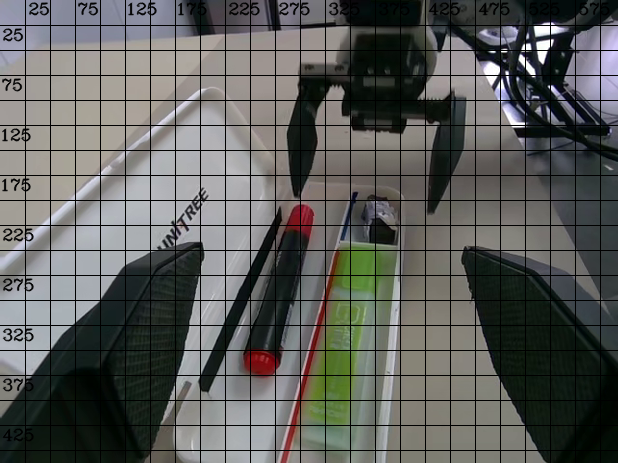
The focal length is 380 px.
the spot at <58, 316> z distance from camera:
5.3 inches
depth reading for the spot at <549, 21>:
10.3 inches
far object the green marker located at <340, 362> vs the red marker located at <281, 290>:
The red marker
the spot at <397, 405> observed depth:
6.9 inches
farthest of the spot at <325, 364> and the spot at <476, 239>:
The spot at <476, 239>
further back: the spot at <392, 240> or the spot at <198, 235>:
The spot at <392, 240>
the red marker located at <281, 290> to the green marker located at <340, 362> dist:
2.0 inches
